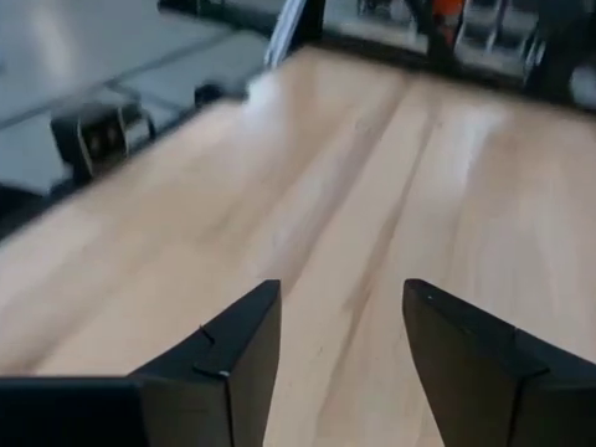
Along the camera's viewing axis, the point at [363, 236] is 30.6 cm out.
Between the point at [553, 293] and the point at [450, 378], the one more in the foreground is the point at [450, 378].
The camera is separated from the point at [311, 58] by 59.8 cm.
